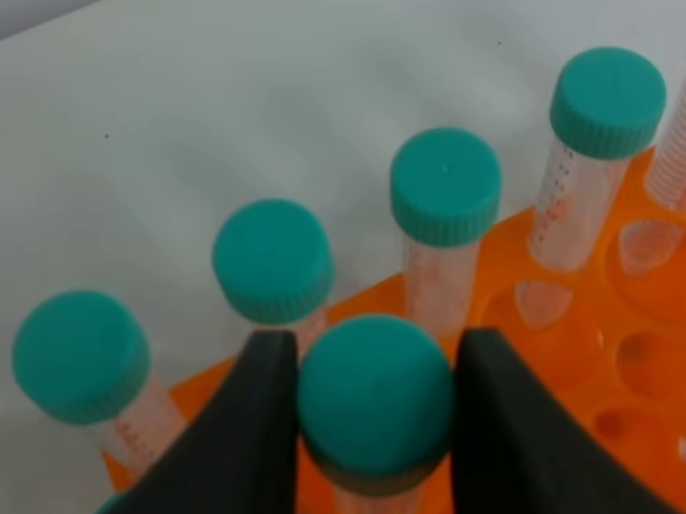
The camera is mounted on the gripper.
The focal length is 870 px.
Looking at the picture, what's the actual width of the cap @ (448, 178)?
About 0.7 inches
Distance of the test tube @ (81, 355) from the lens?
About 5.3 inches
